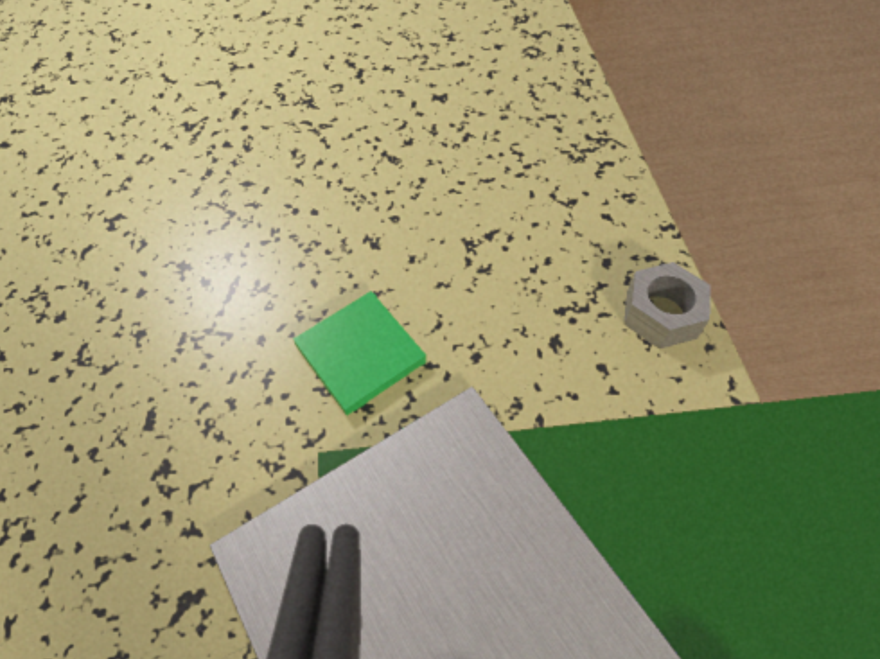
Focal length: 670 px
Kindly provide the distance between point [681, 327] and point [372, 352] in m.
0.161 meters
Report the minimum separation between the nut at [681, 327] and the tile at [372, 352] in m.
0.111 meters
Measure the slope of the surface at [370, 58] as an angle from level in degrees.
0°
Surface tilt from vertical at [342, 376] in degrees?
90°
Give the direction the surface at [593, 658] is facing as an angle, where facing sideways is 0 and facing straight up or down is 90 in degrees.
90°
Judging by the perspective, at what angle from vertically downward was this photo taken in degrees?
31°
